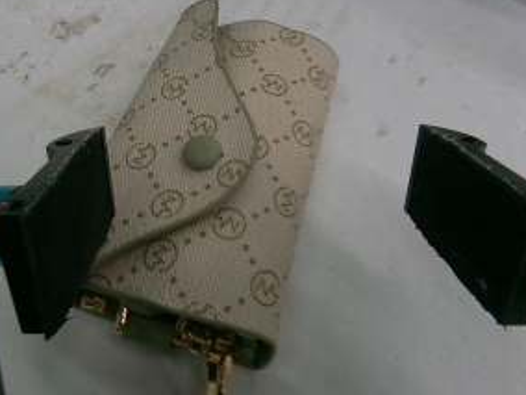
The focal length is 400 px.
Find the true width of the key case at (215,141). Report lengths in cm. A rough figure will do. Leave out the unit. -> 5
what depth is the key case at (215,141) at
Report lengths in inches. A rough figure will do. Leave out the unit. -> 4
